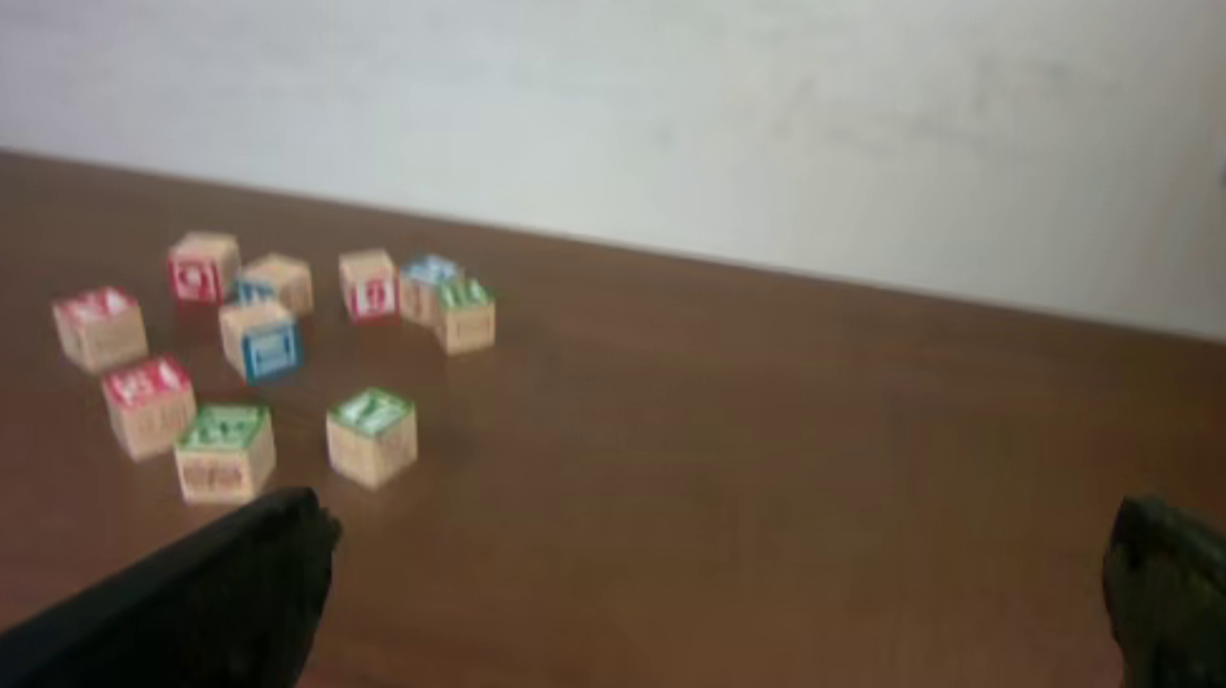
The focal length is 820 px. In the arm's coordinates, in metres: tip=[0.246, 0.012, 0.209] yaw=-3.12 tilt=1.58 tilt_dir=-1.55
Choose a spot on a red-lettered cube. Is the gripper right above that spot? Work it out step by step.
Red-lettered cube: pixel (149, 390)
Going straight down, the gripper lands: below the picture
Gap right in the picture ≈ -0.253 m
Gap up in the picture ≈ 0.250 m
Picture right, in the arm's axes = (cos(yaw), sin(yaw)) = (cos(-3.12), sin(-3.12)) = (-1.000, -0.022)
Picture up, in the arm's axes = (-sin(yaw), cos(yaw)) = (0.022, -1.000)
Move = gap right · picture right + gap up · picture up = -0.253 · (-1.000, -0.022) + 0.250 · (0.022, -1.000) = (0.259, -0.244) m
Target = tip + move = (0.246, 0.012) + (0.259, -0.244) = (0.505, -0.232) m
Length of the move = √(0.259² + (-0.244)²) = 0.356 m
Lined up (within 0.02 m)? 0.356 ≥ 0.02, so no
